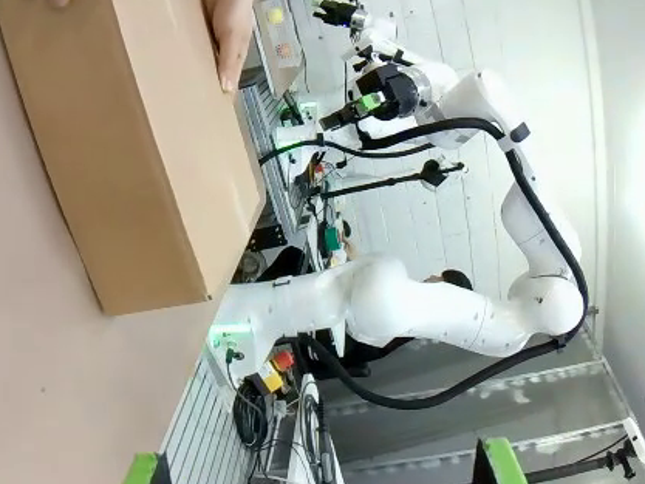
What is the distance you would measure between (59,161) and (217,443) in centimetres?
72.4

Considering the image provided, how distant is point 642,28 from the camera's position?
7.889 feet

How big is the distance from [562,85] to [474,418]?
2.155 metres

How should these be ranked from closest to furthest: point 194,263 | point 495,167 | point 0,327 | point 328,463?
point 0,327 → point 194,263 → point 328,463 → point 495,167

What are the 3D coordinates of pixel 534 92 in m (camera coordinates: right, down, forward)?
(1.268, -0.906, 3.127)

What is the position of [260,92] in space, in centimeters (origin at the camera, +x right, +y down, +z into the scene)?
(-21.8, -54.7, 198.4)

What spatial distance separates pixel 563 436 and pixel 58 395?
10.914ft

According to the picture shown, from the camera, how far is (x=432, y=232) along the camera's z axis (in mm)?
3740

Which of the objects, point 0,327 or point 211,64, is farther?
point 211,64

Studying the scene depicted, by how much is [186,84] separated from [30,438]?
0.322m

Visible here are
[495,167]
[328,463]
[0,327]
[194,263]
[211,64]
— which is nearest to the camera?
[0,327]

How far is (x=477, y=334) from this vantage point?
102.2 centimetres

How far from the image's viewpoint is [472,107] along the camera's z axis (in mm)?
947

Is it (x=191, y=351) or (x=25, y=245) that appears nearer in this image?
(x=25, y=245)

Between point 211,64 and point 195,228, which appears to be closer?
point 195,228

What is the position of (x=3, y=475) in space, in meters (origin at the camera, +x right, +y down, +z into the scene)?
(-0.200, 0.145, 0.292)

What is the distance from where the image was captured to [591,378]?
3.478 meters

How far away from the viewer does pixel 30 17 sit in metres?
0.362

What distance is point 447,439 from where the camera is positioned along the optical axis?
335.9 cm

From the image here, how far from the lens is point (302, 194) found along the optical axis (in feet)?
7.753

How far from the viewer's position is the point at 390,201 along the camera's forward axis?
3.646m

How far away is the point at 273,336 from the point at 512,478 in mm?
954

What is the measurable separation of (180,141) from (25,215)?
138 millimetres
